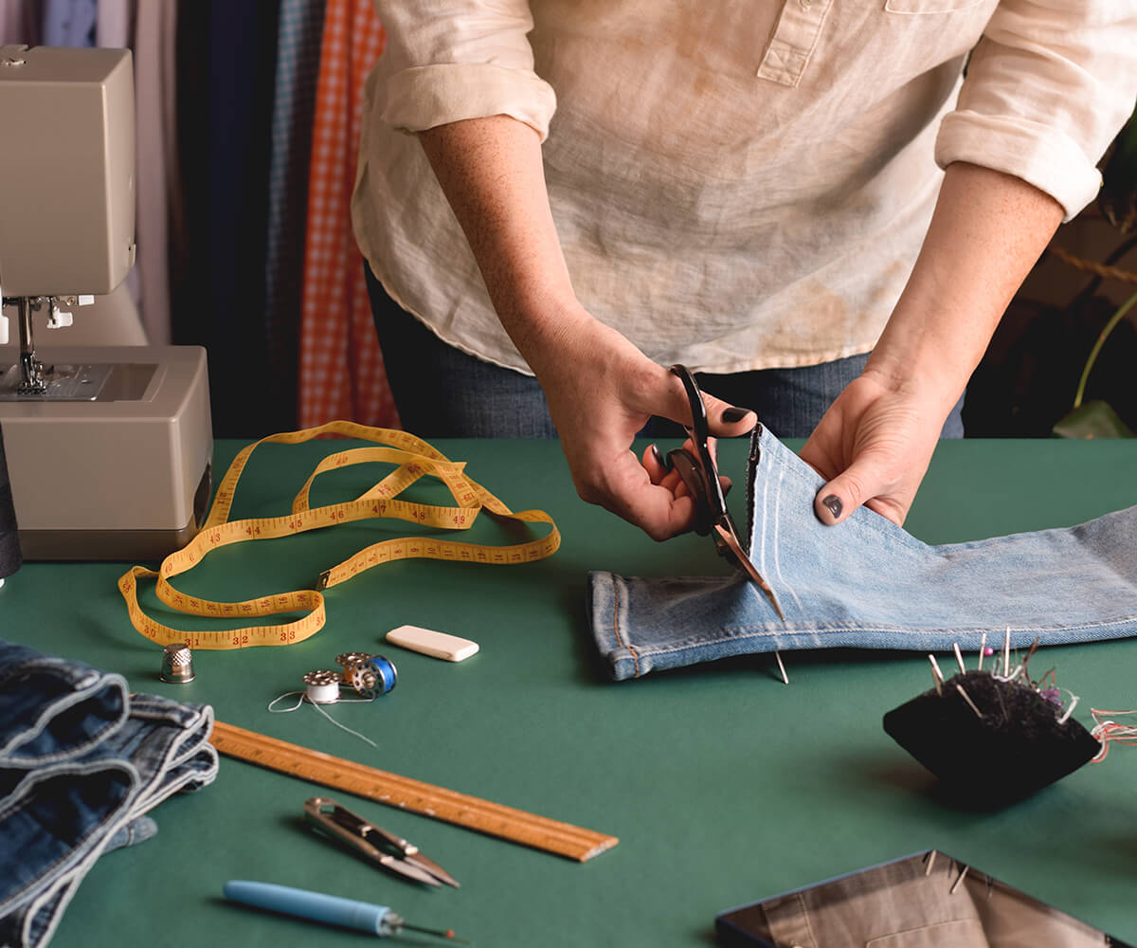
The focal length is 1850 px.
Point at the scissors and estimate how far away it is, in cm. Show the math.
Pixel: (711, 488)
Opposite edges: (672, 365), (784, 677)
Apparent size = √((784 - 672)² + (677 - 365)²) = 331 px
True size ≈ 22.3 cm
Depth = focal length × true size / apparent size = 1850 × 22.3 / 331 = 124.6 cm
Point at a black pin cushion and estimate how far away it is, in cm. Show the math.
Pixel: (989, 738)
Opposite edges: (885, 722), (1096, 755)
Apparent size = √((1096 - 885)² + (755 - 722)²) = 214 px
True size ≈ 11.6 cm
Depth = focal length × true size / apparent size = 1850 × 11.6 / 214 = 100.3 cm
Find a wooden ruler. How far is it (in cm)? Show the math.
Pixel: (408, 793)
Opposite edges: (214, 734), (609, 847)
Apparent size = √((609 - 214)² + (847 - 734)²) = 411 px
True size ≈ 22.7 cm
Depth = focal length × true size / apparent size = 1850 × 22.7 / 411 = 102.2 cm
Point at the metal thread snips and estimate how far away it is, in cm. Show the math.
Pixel: (374, 842)
Opposite edges: (303, 804), (457, 886)
Apparent size = √((457 - 303)² + (886 - 804)²) = 174 px
True size ≈ 9.2 cm
Depth = focal length × true size / apparent size = 1850 × 9.2 / 174 = 97.8 cm
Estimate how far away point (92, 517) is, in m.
1.335
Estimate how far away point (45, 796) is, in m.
0.957
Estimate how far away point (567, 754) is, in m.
1.067
